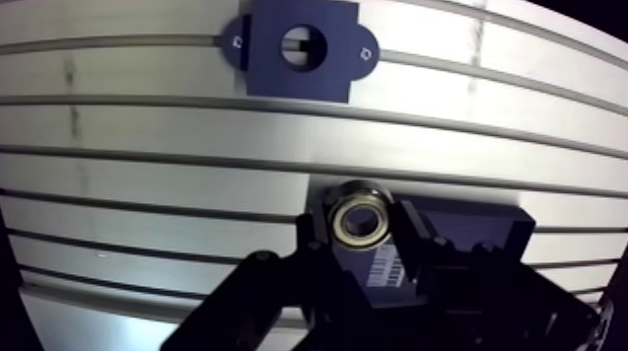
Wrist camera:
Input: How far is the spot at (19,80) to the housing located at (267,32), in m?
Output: approximately 0.240 m
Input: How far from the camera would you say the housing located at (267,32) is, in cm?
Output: approximately 24.9 cm
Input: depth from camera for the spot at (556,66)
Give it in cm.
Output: approximately 29.5 cm
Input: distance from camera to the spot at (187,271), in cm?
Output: approximately 35.2 cm
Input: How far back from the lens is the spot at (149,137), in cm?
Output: approximately 29.7 cm
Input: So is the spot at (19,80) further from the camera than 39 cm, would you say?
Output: no
